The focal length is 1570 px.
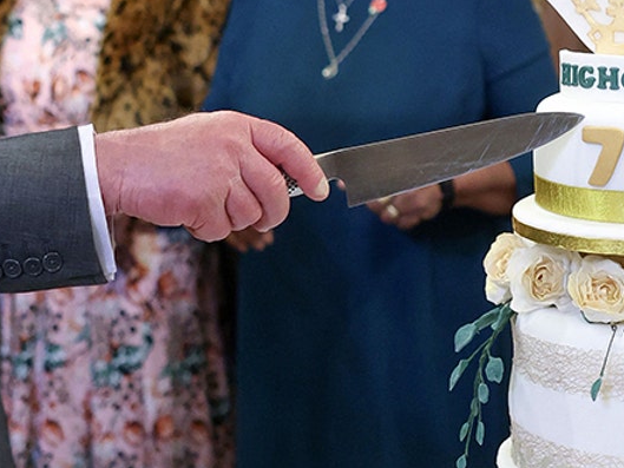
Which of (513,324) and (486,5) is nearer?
(513,324)

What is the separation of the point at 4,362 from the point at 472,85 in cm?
114

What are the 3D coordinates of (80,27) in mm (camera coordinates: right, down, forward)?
(-476, -425, 3212)

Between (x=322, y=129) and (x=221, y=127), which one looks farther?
(x=322, y=129)

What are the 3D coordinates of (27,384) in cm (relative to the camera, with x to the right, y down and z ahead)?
(-59, 32, 327)

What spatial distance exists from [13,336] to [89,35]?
2.12ft

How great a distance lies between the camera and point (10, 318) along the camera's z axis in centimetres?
326

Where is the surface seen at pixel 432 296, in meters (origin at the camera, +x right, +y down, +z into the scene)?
(0.23, 0.12, 3.07)

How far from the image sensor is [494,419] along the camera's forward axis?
124 inches

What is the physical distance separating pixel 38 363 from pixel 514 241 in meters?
1.81

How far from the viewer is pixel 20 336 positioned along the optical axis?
10.7 feet

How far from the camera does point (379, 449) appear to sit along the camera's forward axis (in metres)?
3.13

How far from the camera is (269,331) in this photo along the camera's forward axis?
320 cm

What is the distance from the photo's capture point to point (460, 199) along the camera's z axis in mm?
2946

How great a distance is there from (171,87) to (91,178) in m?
1.73

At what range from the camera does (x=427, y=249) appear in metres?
3.06

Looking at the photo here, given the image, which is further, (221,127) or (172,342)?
(172,342)

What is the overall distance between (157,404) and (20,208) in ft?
5.92

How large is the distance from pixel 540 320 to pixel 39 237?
496 millimetres

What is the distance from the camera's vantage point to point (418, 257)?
3057mm

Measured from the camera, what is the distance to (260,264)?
3184mm
